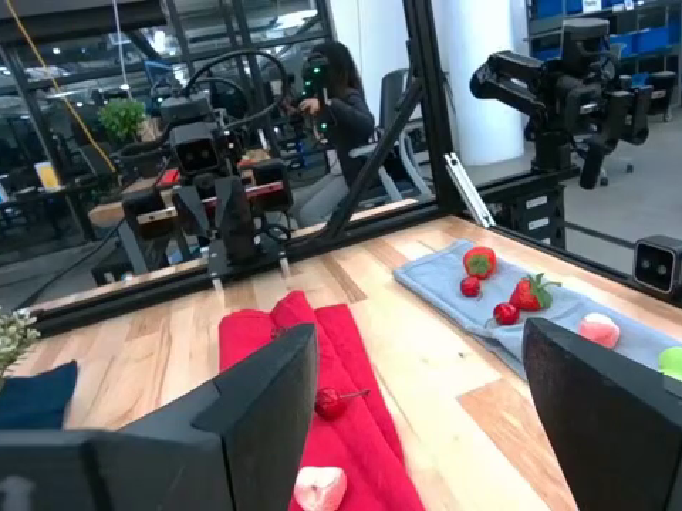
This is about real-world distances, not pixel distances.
Distance between point <462, 409> and point <318, 416> please
Tell me briefly.
I get 11.4 cm.

Need depth of point <573, 161> from the camera. Tell me briefly.
Maybe 86.4 cm.

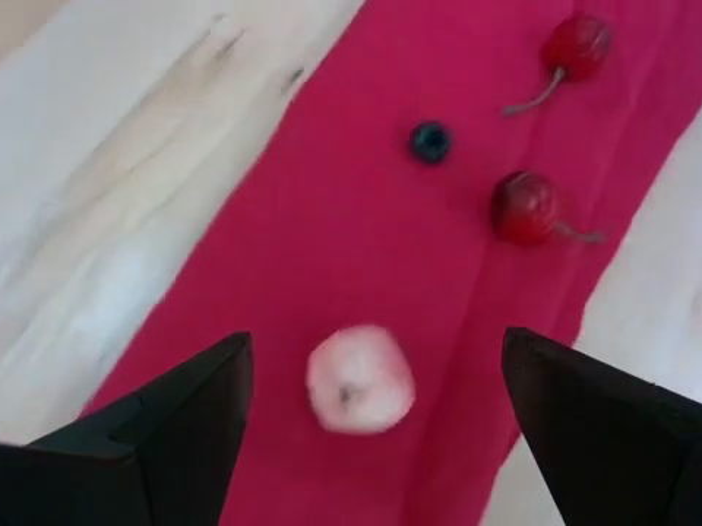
Distance between point <423, 379> and point <6, 62> please
Tell me briefly.
I get 17.8 cm.

Need depth of point <502, 254> from the camera. Tell me briefly.
Maybe 17.3 cm.

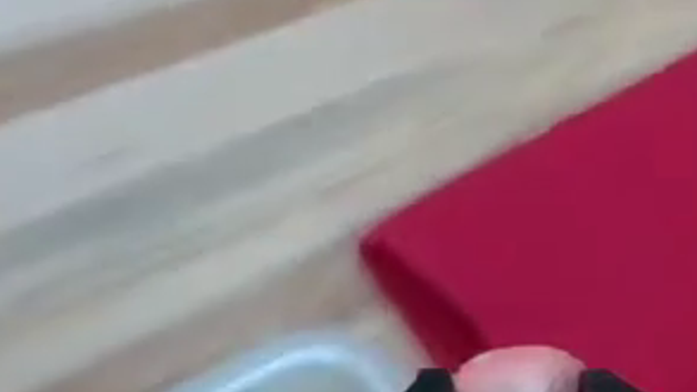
Distance between point <10, 131> and point <657, 219> please
Tell me briefly.
I get 23.6 cm.

Need depth of point <398, 27> from the camera. Tell me briefly.
Maybe 33.1 cm.

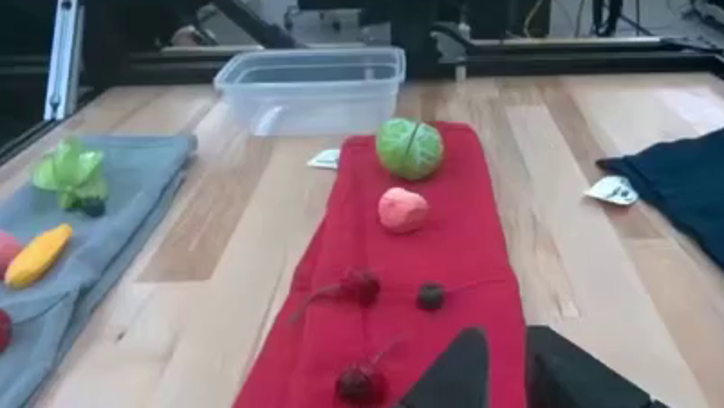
Distance between point <511, 177> and point <201, 296> please
Tell me briefly.
I get 24.9 cm.

Need depth of point <380, 114> from the camera. Tell me briefly.
Maybe 56.0 cm.

